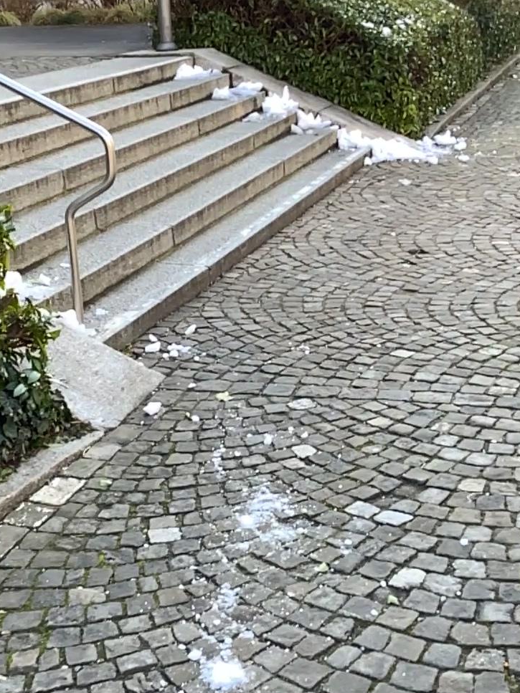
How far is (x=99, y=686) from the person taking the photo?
9.00 feet

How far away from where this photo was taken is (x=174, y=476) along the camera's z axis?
12.8 feet

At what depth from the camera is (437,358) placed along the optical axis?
4907 millimetres

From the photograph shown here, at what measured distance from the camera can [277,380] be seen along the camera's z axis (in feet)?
15.6

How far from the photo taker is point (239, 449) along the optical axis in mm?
4101

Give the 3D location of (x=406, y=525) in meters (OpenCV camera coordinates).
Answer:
(0.45, 0.55, 3.47)

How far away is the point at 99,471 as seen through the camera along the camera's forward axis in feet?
13.0

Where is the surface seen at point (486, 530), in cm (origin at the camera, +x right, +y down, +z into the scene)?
(68, 56, 341)

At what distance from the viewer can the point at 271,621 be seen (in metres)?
2.97

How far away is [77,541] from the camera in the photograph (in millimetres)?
3475

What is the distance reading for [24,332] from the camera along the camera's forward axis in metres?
4.08
